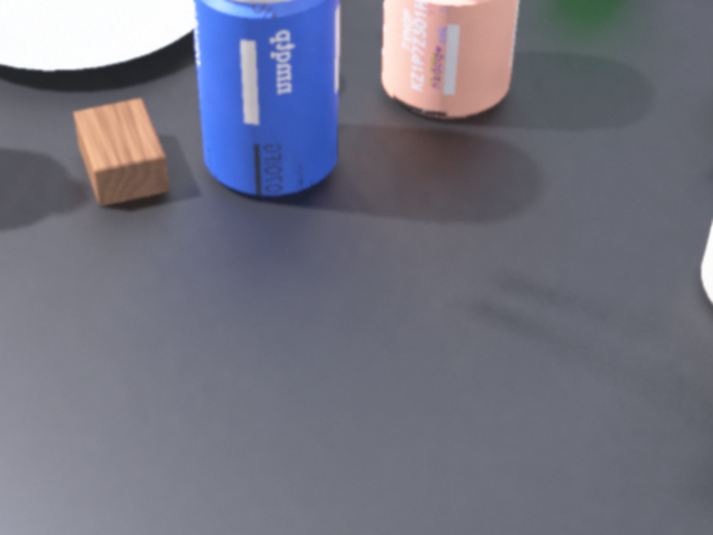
> How far back from the lens is the block at <121, 151>, in inches? Format: JSON
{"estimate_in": 30.5}
> Give the depth of the jar at <451, 12> relative to the camera. Measure in inches. Format: JSON
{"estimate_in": 31.0}
> Please compute the straight-line distance between the surface at <377, 52> and the jar at <451, 12>. Measure in inches. Format: JSON
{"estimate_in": 4.6}
> From this vantage point, how far off is the surface at <700, 131>, in inches? Format: JSON
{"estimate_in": 33.0}
> does the surface at <60, 57> sit closer to the lens than the surface at <246, 43> does
Format: JSON
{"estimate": false}
